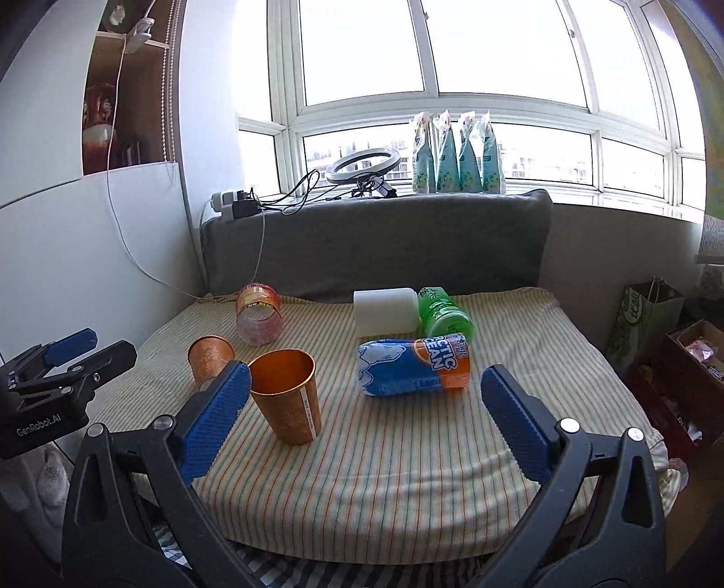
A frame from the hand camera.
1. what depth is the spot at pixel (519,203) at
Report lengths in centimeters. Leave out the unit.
47.3
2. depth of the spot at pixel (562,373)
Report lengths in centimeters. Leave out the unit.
27.7
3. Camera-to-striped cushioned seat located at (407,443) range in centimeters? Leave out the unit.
24.4
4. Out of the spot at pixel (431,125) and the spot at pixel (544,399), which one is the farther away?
spot at pixel (431,125)
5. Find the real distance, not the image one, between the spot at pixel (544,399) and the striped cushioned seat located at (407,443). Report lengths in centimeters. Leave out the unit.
16.6
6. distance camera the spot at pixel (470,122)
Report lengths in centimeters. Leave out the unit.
57.4
